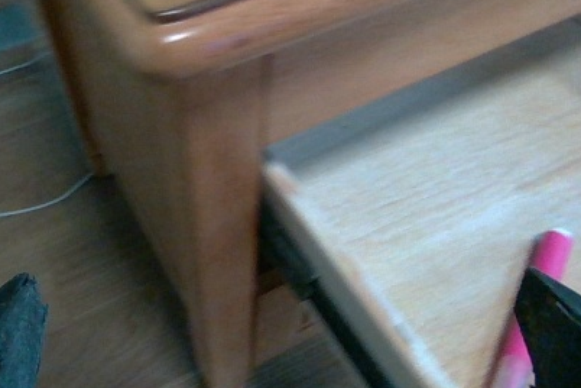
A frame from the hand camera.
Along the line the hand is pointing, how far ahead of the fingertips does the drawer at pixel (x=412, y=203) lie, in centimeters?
The gripper's remaining advance to be level with the drawer at pixel (x=412, y=203) is 25.1 centimeters.
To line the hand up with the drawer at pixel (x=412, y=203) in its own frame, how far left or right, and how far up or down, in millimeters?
Aligning the claw with the drawer at pixel (x=412, y=203) in gripper coordinates takes 125 millimeters right and 136 millimeters down.
